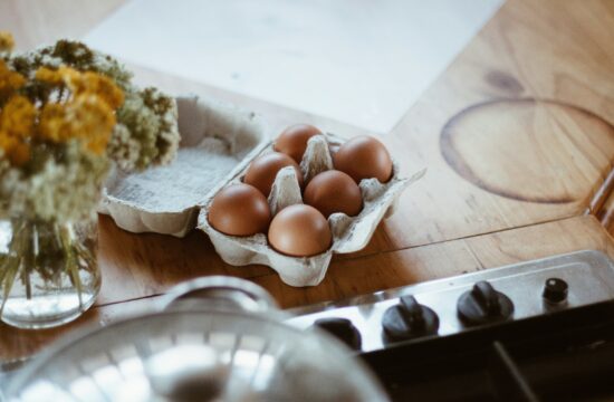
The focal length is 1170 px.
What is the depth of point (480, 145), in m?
1.003
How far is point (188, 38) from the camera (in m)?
1.164
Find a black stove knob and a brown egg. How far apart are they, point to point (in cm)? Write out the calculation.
Black stove knob: pixel (483, 305), depth ≈ 78.0 cm
Brown egg: pixel (299, 231), depth ≈ 82.8 cm
Difference across the image ≈ 13.2 cm
Depth difference = 82.8 − 78.0 = 4.8 cm
Total distance = √(difference across the image² + depth difference²) = √(13.2² + 4.8²) = 14.0 cm
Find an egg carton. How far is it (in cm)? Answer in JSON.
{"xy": [227, 165], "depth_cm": 96.5}
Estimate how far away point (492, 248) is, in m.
0.883
